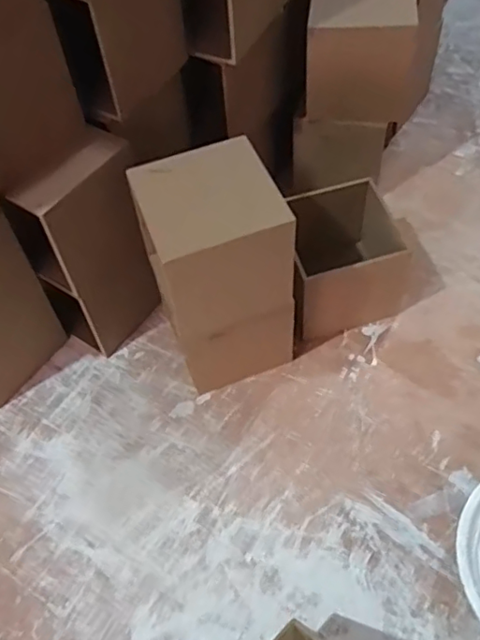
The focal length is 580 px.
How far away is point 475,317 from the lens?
65.5 centimetres

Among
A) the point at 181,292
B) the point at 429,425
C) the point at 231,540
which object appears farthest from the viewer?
the point at 429,425

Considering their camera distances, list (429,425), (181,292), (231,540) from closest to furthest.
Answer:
(181,292) → (231,540) → (429,425)

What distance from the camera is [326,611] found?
490 millimetres

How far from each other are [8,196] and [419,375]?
436mm

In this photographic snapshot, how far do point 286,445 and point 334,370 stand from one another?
0.328 feet

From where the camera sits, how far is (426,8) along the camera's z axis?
2.347 feet

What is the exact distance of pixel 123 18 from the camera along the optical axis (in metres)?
0.484

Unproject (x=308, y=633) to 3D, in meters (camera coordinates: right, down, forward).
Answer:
(0.050, 0.229, 0.420)

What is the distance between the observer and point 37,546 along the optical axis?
1.762ft

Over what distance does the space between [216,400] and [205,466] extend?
0.075 m

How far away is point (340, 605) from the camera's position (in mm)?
492

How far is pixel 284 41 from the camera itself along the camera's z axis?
0.656 metres

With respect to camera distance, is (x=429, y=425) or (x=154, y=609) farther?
(x=429, y=425)

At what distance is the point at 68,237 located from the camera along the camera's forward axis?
1.704 feet

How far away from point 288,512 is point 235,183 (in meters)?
0.302

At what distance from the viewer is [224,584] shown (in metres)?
0.507

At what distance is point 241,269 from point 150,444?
0.218 metres

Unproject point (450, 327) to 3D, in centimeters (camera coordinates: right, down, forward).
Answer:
(23.2, 0.8, 64.9)

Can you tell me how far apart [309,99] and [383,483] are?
1.385 ft

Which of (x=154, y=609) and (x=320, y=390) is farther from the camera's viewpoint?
(x=320, y=390)

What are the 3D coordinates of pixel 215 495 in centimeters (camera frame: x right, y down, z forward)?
(-2.3, 16.8, 55.3)
